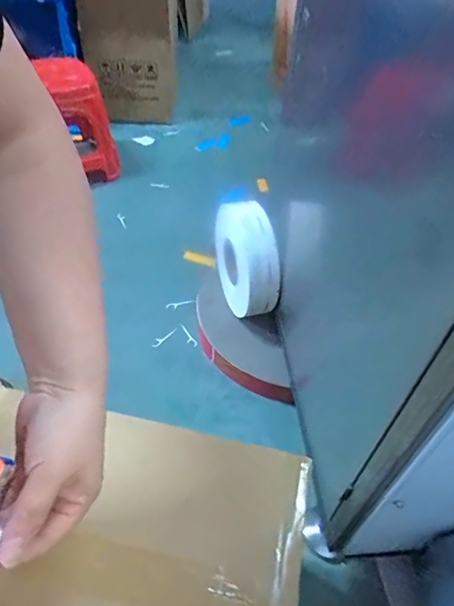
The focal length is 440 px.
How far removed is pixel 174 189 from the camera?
1.799 metres

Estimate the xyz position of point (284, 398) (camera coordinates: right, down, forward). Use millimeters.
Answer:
(111, 186, 851)

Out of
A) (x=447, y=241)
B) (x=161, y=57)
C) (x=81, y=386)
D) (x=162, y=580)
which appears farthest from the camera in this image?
(x=161, y=57)

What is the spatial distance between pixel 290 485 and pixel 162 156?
1584 millimetres

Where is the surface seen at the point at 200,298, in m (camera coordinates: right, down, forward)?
(-0.062, -0.011, 1.029)

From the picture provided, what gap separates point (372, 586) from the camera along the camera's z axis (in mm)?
656

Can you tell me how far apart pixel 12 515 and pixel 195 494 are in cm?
23.6

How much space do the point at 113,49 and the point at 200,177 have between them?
2.000 ft

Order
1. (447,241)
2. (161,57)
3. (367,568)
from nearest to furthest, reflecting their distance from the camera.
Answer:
(447,241)
(367,568)
(161,57)

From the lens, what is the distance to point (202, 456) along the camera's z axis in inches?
18.85

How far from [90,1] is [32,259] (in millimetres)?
1862

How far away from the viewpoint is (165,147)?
1792 millimetres

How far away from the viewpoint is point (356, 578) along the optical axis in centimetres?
66.5

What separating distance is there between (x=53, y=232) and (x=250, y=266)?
0.524m

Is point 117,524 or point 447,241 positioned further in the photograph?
point 447,241

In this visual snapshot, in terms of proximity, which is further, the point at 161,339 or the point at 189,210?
the point at 189,210

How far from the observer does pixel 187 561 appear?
419 millimetres

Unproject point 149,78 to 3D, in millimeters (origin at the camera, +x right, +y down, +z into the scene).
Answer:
(-305, -883, 1727)

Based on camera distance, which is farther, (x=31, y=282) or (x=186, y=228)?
(x=186, y=228)

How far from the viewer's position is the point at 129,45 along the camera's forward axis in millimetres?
1723

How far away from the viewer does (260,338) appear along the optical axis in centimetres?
90.7

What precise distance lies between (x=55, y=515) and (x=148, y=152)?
5.568ft

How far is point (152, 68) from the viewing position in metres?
1.709
